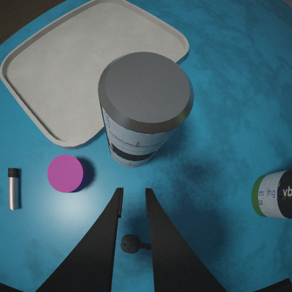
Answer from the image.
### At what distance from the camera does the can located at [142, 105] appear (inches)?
Approximately 3.5 in

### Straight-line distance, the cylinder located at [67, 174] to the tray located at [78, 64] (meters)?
Approximately 0.162 m

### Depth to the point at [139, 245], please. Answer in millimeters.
Approximately 189 mm

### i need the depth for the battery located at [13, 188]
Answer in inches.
Approximately 6.8 in

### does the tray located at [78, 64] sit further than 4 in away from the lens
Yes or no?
Yes

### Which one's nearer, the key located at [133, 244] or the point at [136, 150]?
The point at [136, 150]

